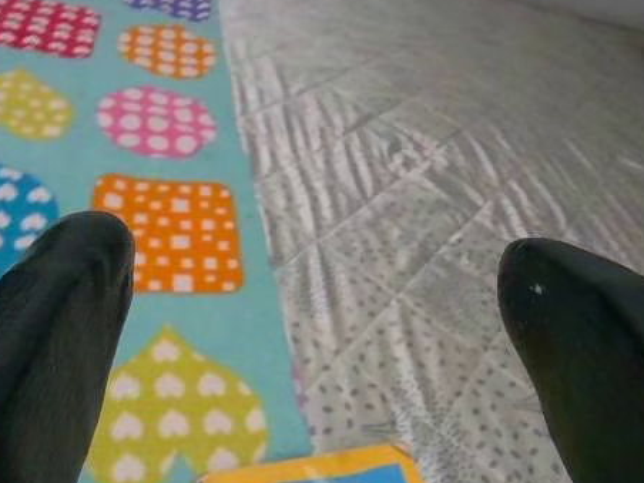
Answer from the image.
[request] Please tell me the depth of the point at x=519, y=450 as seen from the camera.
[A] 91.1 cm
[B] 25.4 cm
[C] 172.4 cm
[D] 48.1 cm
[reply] [D] 48.1 cm
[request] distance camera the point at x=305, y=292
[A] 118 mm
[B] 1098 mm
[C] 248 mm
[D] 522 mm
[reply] [D] 522 mm
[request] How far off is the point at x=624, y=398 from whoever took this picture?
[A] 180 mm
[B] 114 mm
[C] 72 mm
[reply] [C] 72 mm
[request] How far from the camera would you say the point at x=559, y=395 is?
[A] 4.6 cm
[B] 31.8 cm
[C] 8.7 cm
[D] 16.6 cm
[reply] [C] 8.7 cm
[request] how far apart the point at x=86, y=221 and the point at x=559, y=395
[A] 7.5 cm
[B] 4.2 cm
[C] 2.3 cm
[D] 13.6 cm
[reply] [A] 7.5 cm
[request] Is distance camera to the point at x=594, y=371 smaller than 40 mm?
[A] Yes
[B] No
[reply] [B] No
